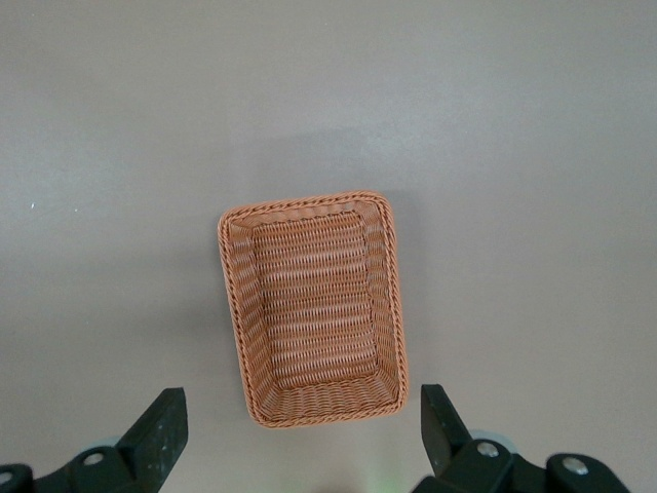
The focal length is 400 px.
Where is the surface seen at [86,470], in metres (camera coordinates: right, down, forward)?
(-0.061, 0.056, 0.098)

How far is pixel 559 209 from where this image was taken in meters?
0.611

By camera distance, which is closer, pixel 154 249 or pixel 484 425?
pixel 154 249

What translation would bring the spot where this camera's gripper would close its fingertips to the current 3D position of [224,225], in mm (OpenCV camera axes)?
(-140, -92, 397)

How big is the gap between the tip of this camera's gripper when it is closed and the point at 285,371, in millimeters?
503

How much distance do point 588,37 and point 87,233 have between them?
0.804 m

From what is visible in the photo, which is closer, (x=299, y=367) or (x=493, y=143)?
(x=493, y=143)

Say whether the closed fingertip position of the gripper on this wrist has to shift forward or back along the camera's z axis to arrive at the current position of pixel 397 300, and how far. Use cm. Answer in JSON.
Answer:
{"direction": "forward", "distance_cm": 40.9}

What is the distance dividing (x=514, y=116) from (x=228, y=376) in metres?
0.607

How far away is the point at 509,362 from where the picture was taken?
2.150ft

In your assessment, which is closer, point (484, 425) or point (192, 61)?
point (192, 61)

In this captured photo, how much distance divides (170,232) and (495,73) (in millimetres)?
542

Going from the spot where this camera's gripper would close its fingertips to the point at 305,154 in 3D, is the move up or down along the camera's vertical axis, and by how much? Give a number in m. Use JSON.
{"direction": "up", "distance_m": 0.200}

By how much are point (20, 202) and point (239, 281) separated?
367 mm

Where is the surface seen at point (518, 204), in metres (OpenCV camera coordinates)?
(0.290, -0.067, 0.610)

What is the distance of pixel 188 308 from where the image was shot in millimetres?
637

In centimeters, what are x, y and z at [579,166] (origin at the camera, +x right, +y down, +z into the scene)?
(37.8, -12.4, 60.0)

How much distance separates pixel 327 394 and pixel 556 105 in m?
0.561

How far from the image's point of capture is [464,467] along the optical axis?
0.320 feet

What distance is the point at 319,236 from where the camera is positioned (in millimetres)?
612

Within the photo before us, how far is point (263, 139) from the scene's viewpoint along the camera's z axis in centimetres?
59.2

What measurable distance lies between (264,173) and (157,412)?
0.503 m

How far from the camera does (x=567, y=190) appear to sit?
1.989 feet

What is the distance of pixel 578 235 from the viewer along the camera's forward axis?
2.029ft

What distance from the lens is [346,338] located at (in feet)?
2.100
